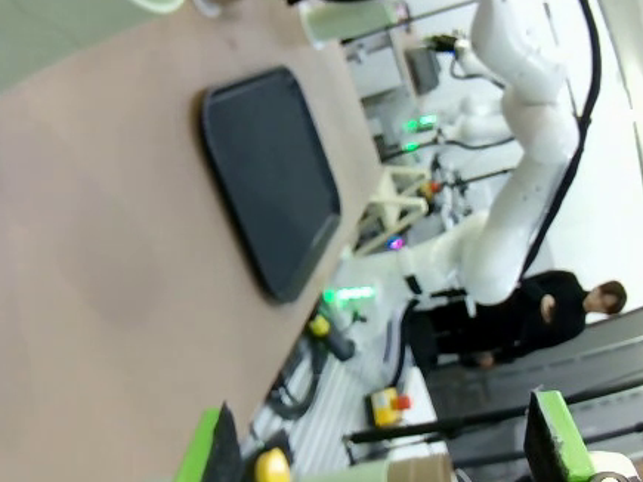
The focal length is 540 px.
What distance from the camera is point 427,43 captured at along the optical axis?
2.35 metres

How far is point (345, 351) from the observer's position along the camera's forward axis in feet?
3.51

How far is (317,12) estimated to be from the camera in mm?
981

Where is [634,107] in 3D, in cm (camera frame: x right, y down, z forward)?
(242.2, -102.3, 358.9)

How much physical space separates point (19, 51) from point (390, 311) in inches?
40.87

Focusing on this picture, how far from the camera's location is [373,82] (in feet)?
8.47

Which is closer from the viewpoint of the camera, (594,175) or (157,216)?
(157,216)

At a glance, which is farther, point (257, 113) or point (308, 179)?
point (308, 179)

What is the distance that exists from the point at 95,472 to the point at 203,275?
0.22 meters

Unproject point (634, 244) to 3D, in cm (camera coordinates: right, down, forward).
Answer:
(246.1, 4.5, 374.5)

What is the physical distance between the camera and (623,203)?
379.7cm

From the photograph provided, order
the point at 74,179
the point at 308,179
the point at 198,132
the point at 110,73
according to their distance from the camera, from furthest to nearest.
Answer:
the point at 308,179 > the point at 198,132 > the point at 110,73 > the point at 74,179

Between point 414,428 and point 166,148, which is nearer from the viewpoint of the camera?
point 166,148

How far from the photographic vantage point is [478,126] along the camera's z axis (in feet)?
8.60

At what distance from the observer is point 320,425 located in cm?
97.5

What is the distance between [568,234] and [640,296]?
2.566 ft

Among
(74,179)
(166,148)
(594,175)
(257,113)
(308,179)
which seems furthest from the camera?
(594,175)

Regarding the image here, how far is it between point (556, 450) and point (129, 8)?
0.23 meters

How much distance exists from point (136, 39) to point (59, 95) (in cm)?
13.4

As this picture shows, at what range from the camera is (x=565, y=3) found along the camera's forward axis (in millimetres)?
3180

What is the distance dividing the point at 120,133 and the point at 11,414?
0.25 m

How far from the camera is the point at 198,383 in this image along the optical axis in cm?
45.6

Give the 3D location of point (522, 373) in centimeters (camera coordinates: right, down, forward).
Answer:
(143.8, 96.0, 361.4)
